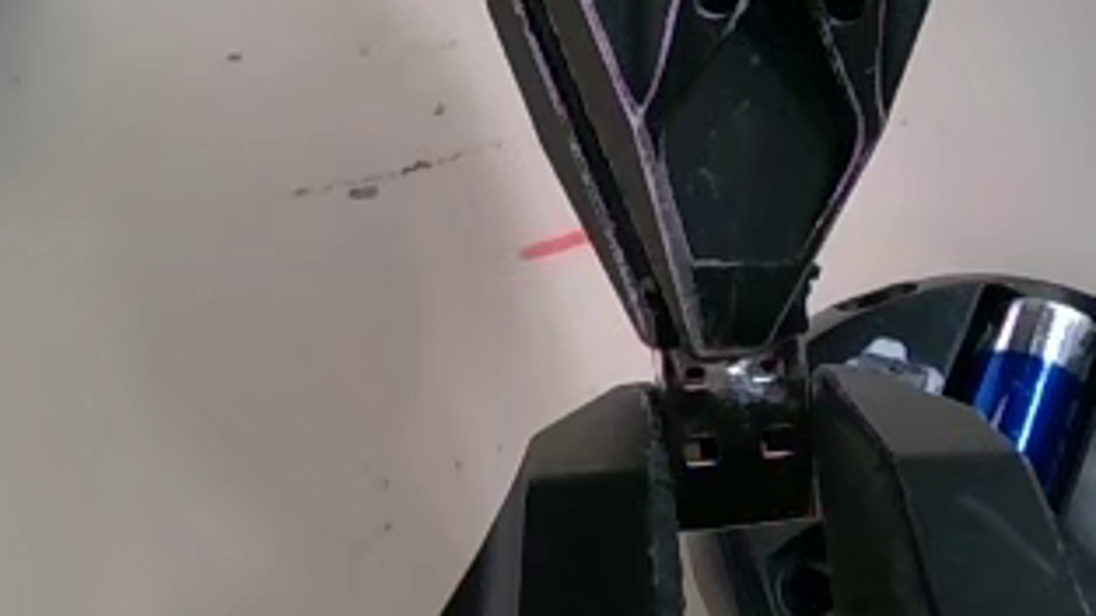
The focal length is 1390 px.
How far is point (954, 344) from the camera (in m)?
0.150
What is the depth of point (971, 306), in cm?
15.2
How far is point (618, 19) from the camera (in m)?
0.097
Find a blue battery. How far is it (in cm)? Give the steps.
Location: (1034, 390)
Opposite edges: (977, 382), (1086, 409)
Apparent span = sqrt((1086 - 977)^2 + (409 - 382)^2) = 112 px
Real span ≈ 1.1 cm
Depth = focal length * real span / apparent span = 1390 * 1.1 / 112 = 13.7 cm
